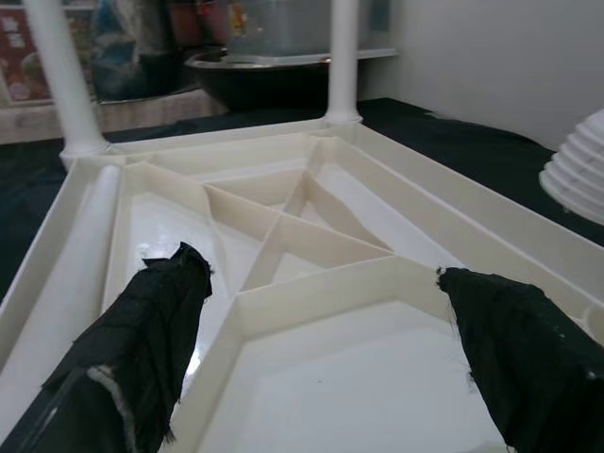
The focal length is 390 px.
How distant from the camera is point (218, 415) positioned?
0.17m

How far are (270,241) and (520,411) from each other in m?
0.21

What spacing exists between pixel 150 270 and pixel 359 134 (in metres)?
0.45

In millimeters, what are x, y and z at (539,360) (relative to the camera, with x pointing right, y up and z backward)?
(41, -24, -67)

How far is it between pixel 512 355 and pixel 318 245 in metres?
0.20

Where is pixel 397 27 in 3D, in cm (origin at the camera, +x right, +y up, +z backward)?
(16.5, 36.0, -69.5)

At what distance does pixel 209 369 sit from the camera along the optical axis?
0.18m

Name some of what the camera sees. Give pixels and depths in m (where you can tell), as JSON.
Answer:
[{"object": "dark basin", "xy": [245, 70]}, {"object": "ribbed underside", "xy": [283, 236], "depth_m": 0.289}]

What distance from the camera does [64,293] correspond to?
0.23 metres

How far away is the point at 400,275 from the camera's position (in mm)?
234

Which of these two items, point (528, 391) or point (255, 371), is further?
point (255, 371)

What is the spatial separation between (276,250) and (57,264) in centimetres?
14.4

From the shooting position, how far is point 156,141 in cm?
46.1

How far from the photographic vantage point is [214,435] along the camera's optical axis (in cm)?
16.5

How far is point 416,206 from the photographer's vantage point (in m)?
0.34

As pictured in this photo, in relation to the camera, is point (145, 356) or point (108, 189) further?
point (108, 189)

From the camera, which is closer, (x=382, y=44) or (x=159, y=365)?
(x=159, y=365)

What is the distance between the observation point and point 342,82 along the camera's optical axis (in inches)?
20.39
